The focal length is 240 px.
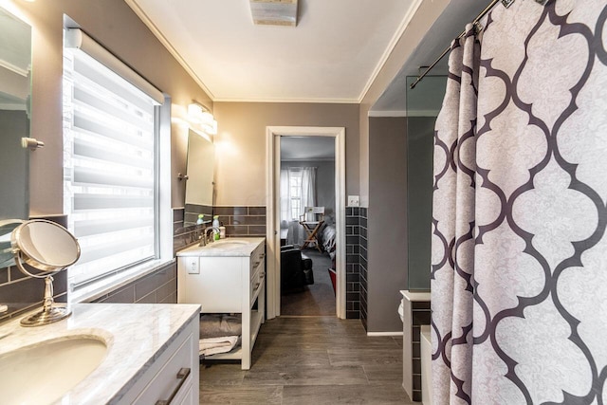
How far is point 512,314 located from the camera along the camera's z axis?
28.7 inches

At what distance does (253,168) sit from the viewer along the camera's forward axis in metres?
2.58

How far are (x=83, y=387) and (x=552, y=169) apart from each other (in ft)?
4.00

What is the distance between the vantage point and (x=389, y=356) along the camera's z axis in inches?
76.6

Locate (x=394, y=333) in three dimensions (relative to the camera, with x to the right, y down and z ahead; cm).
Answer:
(85, 124, 225)

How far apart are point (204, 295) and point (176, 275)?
0.25 m

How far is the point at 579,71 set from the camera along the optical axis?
59 centimetres

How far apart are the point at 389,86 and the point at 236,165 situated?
164 centimetres

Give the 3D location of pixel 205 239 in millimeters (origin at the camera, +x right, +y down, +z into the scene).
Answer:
(-891, 336, 2166)

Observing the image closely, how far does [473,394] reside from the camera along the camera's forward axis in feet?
2.70

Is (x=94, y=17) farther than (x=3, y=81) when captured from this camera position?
Yes

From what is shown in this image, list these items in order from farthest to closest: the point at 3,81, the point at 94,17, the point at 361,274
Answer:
the point at 361,274 → the point at 94,17 → the point at 3,81

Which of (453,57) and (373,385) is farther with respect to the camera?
(373,385)

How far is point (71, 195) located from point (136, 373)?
98 centimetres

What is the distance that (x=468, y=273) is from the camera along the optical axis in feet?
2.99

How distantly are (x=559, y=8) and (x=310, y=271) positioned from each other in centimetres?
340

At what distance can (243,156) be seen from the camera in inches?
101

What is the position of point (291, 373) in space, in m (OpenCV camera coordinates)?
(-0.09, 1.24, 1.73)

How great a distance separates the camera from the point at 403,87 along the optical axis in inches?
72.1

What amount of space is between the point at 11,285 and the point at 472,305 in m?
1.58

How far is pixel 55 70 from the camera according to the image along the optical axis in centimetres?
93

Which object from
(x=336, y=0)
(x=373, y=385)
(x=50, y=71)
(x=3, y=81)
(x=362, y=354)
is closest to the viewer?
(x=3, y=81)
